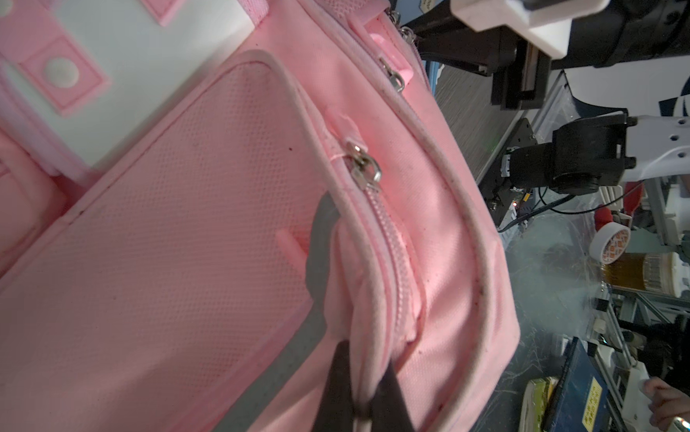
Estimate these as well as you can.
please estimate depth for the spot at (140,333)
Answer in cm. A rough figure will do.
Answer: 12 cm.
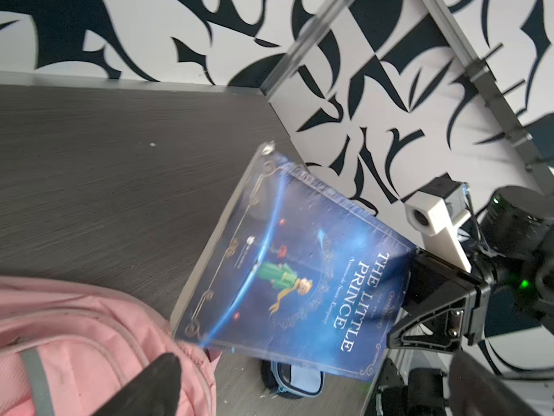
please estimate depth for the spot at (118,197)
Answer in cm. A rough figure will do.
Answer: 42 cm.
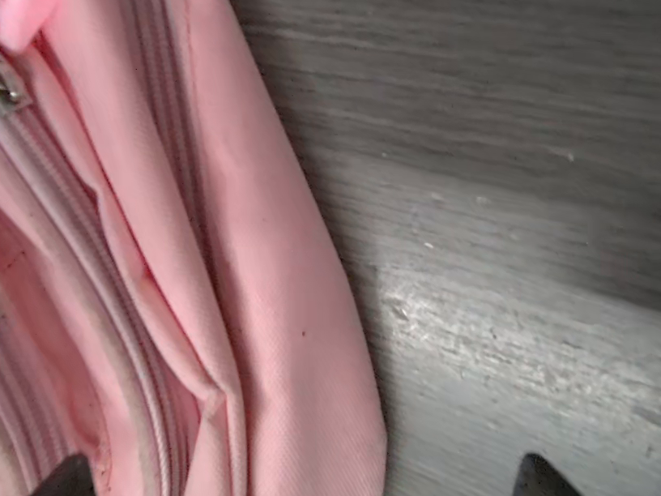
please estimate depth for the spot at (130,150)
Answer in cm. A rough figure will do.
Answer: 12 cm.
